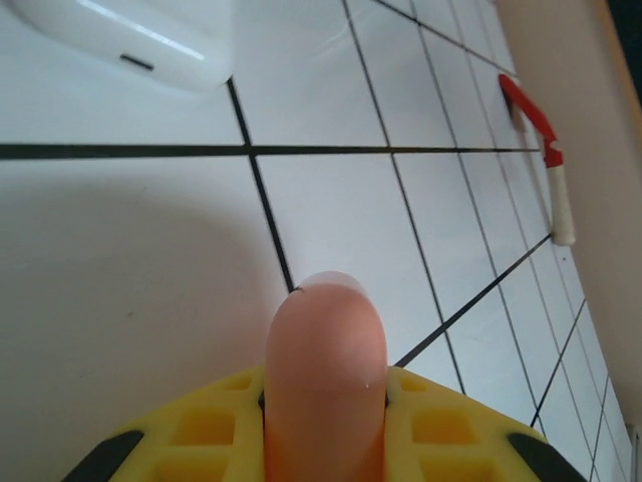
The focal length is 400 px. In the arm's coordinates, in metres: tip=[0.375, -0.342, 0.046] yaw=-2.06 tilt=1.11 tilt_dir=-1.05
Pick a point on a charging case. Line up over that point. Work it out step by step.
Charging case: pixel (175, 40)
Going straight down, the gripper lands at: (325, 387)
Offset right in the image ~ -0.045 m
Offset up in the image ~ 0.087 m
Image right, in the arm's axes = (cos(yaw), sin(yaw)) = (cos(-2.06), sin(-2.06)) = (-0.470, -0.883)
Image up, in the arm's axes = (-sin(yaw), cos(yaw)) = (0.883, -0.470)
Move = offset right * image right + offset up * image up = -0.045 * (-0.470, -0.883) + 0.087 * (0.883, -0.470) = (0.098, -0.001) m
Goal = tip + move = (0.375, -0.342) + (0.098, -0.001) = (0.473, -0.343) m
Length of the move = sqrt(0.098**2 + (-0.001)**2) = 0.098 m
Lined up to begin with (within 0.02 m)? 0.098 >= 0.02, so no
